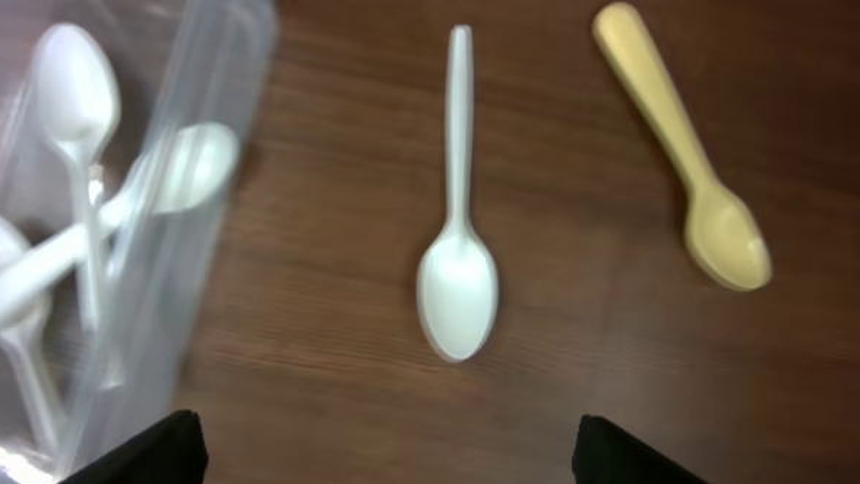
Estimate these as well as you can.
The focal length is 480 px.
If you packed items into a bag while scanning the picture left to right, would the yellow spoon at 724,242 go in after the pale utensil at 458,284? yes
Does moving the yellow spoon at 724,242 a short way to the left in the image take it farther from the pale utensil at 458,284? no
